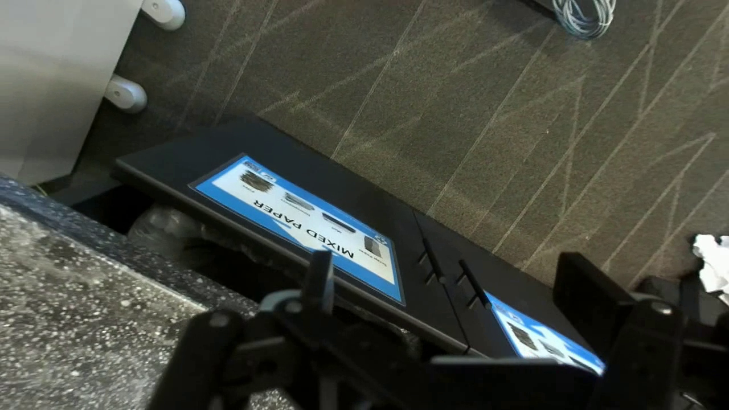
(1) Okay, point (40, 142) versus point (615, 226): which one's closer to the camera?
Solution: Point (40, 142)
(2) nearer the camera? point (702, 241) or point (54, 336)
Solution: Point (54, 336)
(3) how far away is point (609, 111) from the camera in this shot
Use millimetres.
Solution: ~1011 millimetres
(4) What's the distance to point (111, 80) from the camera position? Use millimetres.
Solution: ~1037 millimetres
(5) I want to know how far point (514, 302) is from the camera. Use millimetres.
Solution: ~794 millimetres
